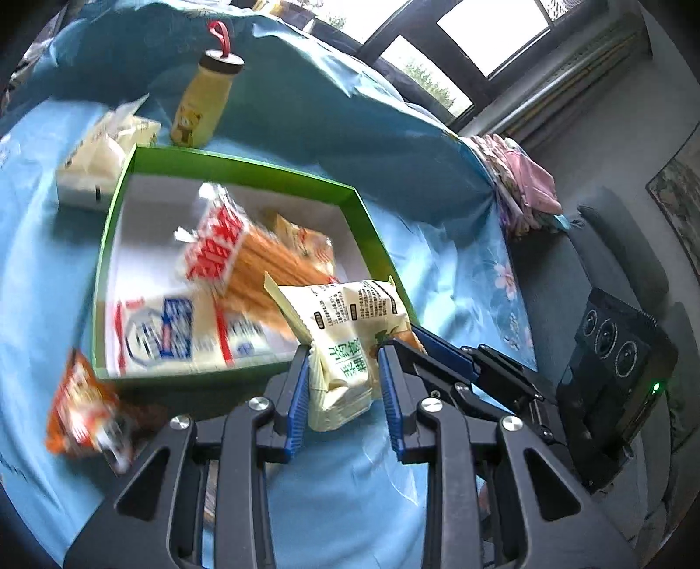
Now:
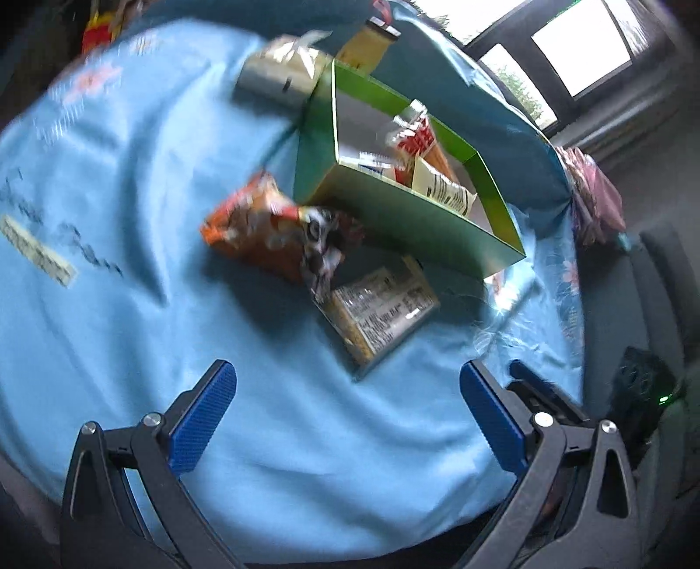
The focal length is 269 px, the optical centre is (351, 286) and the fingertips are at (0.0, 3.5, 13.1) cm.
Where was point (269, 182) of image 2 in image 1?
[74, 381]
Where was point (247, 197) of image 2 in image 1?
[62, 409]
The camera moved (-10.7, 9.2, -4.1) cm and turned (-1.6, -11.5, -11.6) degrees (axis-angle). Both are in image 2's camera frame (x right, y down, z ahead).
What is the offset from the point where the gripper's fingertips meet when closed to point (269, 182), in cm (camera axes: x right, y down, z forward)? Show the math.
Same point in image 1: (74, 381)
Lens distortion: too large to triangulate
Depth ≈ 17.1 cm
Right of the camera ≈ -5.7 cm
Down from the camera ≈ -7.2 cm
Offset = (right, down, depth) - fingertips = (-5.7, -7.2, 17.1) - (0.0, 3.5, 13.1) = (-5.7, -10.7, 4.0) cm
Would closing now pinch that exact spot? no
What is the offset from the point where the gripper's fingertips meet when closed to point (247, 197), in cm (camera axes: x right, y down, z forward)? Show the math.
Same point in image 1: (62, 409)
Lens distortion: too large to triangulate
Depth ≈ 15.4 cm
Right of the camera ≈ -6.6 cm
Down from the camera ≈ -5.6 cm
Offset = (right, down, depth) - fingertips = (-6.6, -5.6, 15.4) - (0.0, 3.5, 13.1) = (-6.6, -9.1, 2.3) cm
Would closing now pinch that exact spot? no
